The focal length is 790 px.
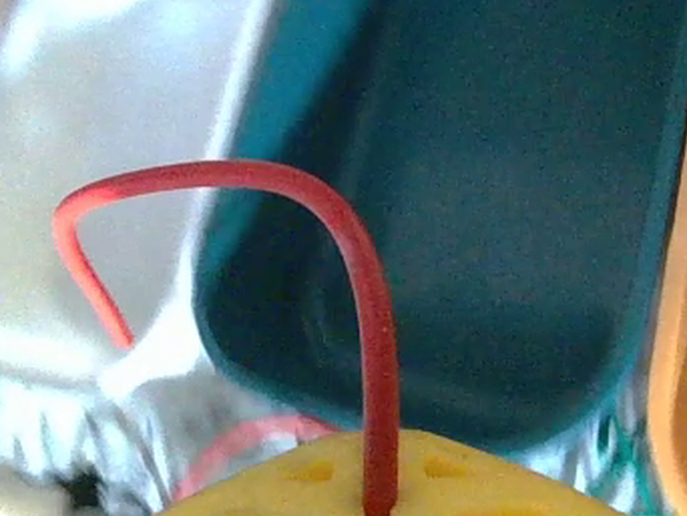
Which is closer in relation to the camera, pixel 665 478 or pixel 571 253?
pixel 665 478

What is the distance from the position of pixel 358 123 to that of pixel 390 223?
0.170 ft

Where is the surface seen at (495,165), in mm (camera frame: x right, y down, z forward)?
(62, -38, 317)

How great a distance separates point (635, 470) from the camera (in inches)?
10.50

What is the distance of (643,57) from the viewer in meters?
0.296

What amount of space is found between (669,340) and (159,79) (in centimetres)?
31.6

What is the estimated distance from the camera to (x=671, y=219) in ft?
0.725

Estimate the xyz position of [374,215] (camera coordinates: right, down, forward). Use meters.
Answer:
(0.014, -0.019, 0.340)

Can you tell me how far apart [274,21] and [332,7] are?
32 millimetres

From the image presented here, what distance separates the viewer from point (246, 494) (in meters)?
0.078

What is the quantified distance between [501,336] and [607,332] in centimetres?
3.9

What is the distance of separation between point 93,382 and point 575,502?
0.905 feet

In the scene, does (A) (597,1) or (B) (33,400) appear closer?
(A) (597,1)

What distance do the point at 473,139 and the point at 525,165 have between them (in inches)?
1.06

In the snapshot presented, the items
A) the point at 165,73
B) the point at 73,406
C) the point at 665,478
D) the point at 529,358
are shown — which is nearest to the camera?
the point at 665,478

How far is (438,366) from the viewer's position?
1.011ft

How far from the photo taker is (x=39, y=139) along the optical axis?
0.424 meters

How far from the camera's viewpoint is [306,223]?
0.342 meters

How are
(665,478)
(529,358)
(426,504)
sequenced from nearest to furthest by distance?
1. (426,504)
2. (665,478)
3. (529,358)

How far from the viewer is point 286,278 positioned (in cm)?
33.4

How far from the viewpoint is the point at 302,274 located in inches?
13.41

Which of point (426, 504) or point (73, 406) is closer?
point (426, 504)

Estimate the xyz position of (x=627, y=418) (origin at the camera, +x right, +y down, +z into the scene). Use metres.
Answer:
(0.096, 0.054, 0.269)
